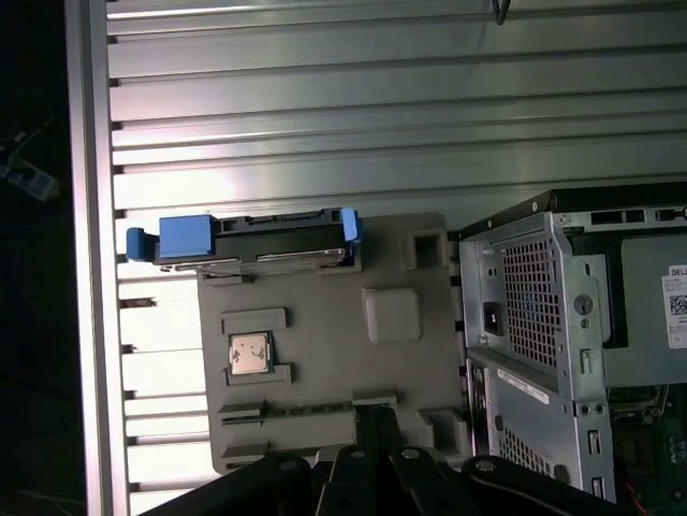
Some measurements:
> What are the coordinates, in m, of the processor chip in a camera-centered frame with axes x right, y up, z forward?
(-0.078, -0.076, 0.354)
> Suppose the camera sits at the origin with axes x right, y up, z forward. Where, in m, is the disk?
(-0.050, 0.013, 0.219)
